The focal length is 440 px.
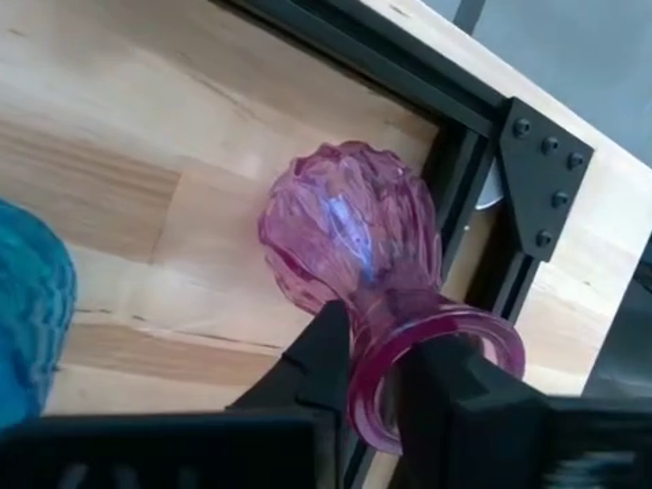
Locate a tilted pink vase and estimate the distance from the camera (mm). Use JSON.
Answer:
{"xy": [349, 245], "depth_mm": 114}

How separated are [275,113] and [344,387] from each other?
131 millimetres

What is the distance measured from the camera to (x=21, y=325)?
0.297ft

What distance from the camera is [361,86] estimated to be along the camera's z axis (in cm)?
18.4

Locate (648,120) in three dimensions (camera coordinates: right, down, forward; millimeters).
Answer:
(1166, -449, 1577)

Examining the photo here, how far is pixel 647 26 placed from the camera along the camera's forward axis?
4.803ft

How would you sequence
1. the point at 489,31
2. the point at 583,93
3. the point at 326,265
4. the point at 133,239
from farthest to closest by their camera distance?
the point at 583,93 → the point at 489,31 → the point at 133,239 → the point at 326,265

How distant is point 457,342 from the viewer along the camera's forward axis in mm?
80

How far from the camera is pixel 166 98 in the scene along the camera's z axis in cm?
15.6

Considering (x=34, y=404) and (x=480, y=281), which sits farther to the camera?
(x=480, y=281)

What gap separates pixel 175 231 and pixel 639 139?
6.188 feet

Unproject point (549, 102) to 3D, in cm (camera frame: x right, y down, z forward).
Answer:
(11.4, -7.2, 22.3)

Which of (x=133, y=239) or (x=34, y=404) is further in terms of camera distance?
(x=133, y=239)

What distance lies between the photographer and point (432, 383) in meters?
0.066

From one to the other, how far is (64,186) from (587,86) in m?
1.651

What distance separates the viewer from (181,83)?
6.16 inches

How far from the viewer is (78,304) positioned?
0.160 metres

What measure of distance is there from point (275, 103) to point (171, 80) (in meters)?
0.039
